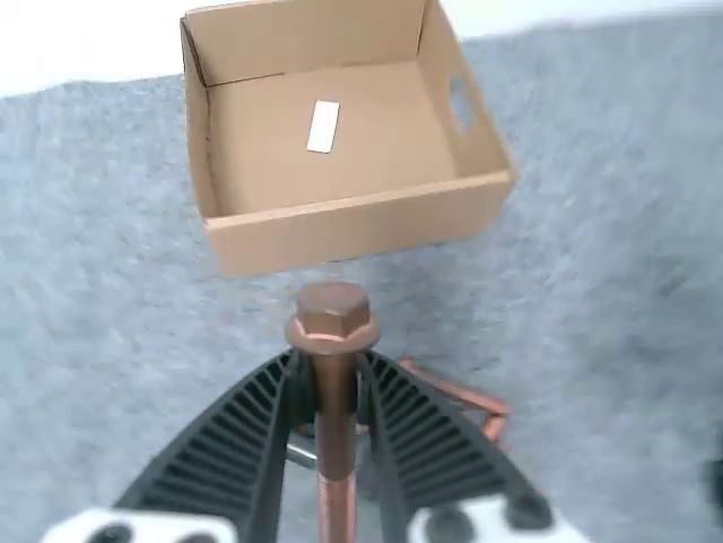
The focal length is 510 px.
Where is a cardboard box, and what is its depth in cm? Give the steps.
Location: (339, 225)
Edge pixels: (187, 147), (481, 103)
Span in pixels = √((481 − 187)² + (147 − 103)²) = 297 px
Actual span ≈ 19.6 cm
Distance = focal length × actual span / span in pixels = 510 × 19.6 / 297 = 33.7 cm
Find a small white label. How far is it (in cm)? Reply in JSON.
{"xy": [323, 126], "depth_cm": 40.4}
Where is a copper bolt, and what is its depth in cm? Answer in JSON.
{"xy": [330, 328], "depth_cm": 11.6}
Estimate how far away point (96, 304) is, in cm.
32.9
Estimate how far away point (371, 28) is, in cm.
40.6
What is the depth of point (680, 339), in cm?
34.5
